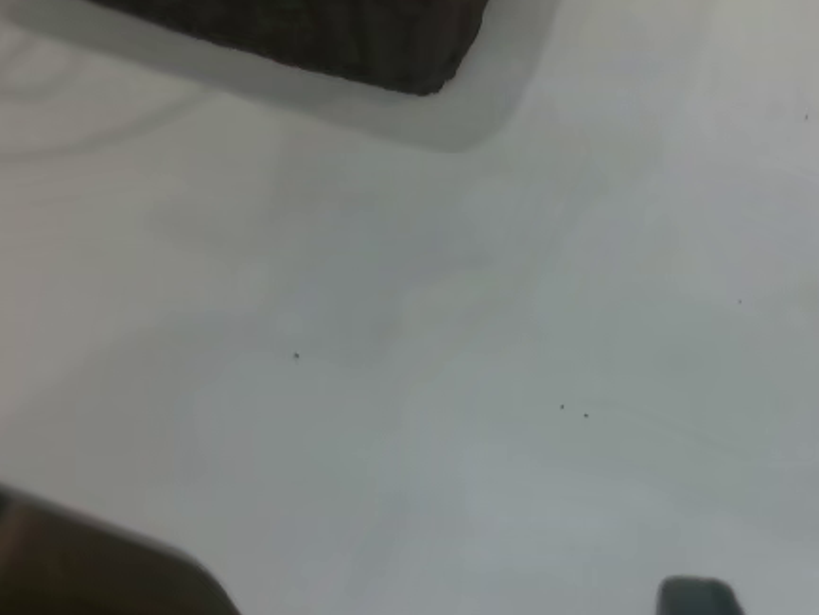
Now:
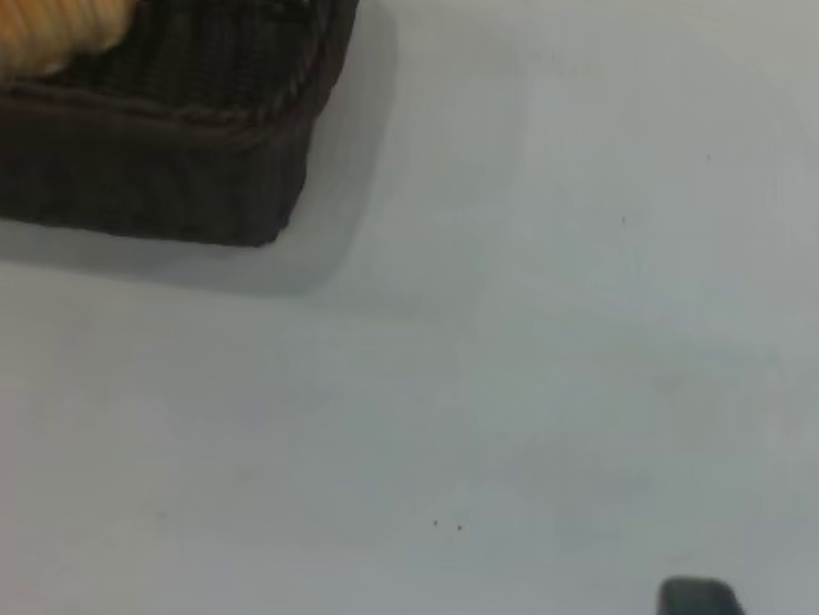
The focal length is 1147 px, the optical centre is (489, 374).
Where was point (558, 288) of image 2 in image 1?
[727, 182]
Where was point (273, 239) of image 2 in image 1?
[438, 89]
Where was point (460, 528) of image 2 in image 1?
[586, 416]
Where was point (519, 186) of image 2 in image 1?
[702, 65]
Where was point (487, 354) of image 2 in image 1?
[640, 241]
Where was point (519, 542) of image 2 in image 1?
[644, 439]
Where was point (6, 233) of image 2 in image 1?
[176, 47]
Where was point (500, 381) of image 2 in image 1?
[650, 271]
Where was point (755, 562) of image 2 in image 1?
out of view
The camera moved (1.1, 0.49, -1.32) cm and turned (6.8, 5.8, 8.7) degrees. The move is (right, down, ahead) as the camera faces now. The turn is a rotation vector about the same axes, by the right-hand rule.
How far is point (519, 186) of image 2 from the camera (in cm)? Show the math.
Same point in image 1: (702, 65)
Lens distortion: small
Without the rotation = (702, 65) rotated by (-6.8, -5.8, -8.7) degrees = (543, 191)
Shift in x = 543 - 519 = 24 px
Pixels from centre = 543 - 489 = 54 px
Depth = (focal length * move right - pixels from centre * move ahead) / shift = (1147 * 1.1 - 54 * (-1.32)) / 24 = (1261.7 - (-71.28)) / 24 = 1332.98 / 24 = 55.5 cm
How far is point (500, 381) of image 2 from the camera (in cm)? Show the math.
Same point in image 1: (650, 271)
Lens distortion: small
Without the rotation = (650, 271) rotated by (-6.8, -5.8, -8.7) degrees = (526, 393)
Shift in x = 526 - 500 = 26 px
Pixels from centre = 526 - 489 = 37 px
Depth = (focal length * move right - pixels from centre * move ahead) / shift = (1147 * 1.1 - 37 * (-1.32)) / 26 = (1261.7 - (-48.84)) / 26 = 1310.54 / 26 = 50.4 cm
